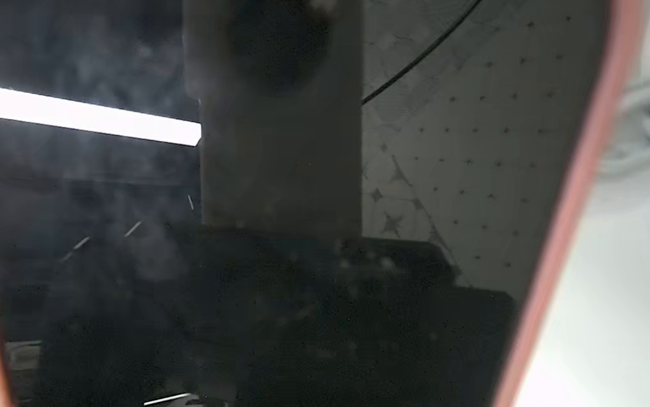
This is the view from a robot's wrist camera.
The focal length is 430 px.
How far back from the lens is point (645, 231) (cm)? Round it. Say it as you would aloud. Twenty-eight centimetres.
How far is point (634, 203) from where the picture was taken (cm)? Round it. Say it as you would aloud. Twenty-nine centimetres.
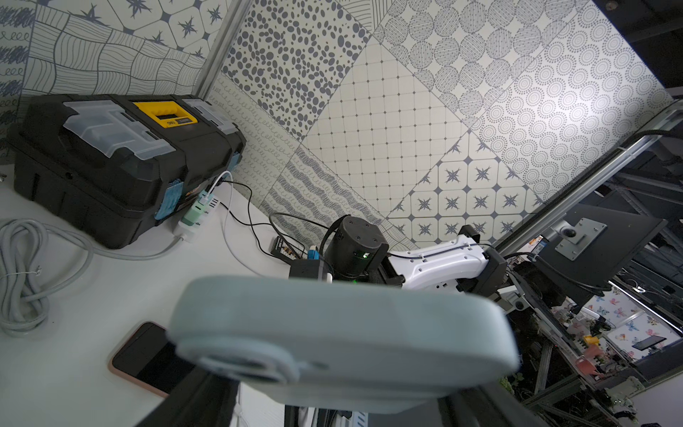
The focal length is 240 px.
How far back from the lens is point (146, 346) (cm)? Round it. Say it as you would aloud. Thirty-seven centimetres.
How far is point (394, 24) from where the picture was taken (cm)? Round it. Say it as you would aloud. Sixty-three centimetres.
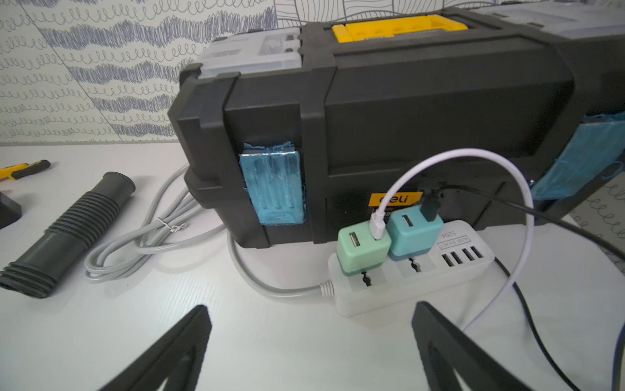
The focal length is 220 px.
How far back from the lens is point (331, 45) (cm)? Round it. Say it as you would aloud. Twenty centimetres.
How far is point (206, 131) from where the picture was taken (cm)? Round it. Say it as you would aloud. Sixteen centimetres.
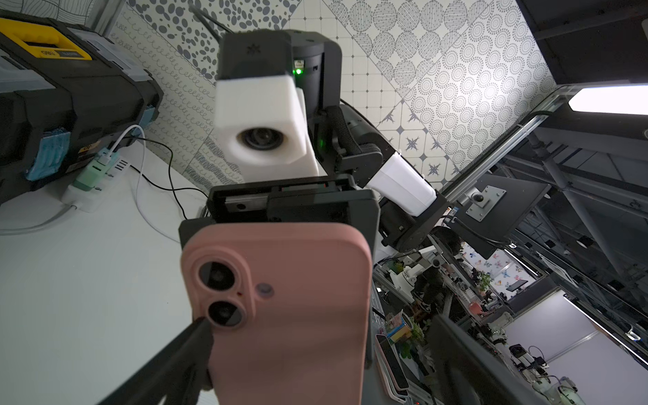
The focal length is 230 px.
How far back from the lens is point (337, 160) (cm)? Round it. Say it as you would aloud. Twenty-three centimetres.
How far is point (286, 343) from where the picture was taken (cm)? Round it. Say it as you would aloud. Ten centimetres.
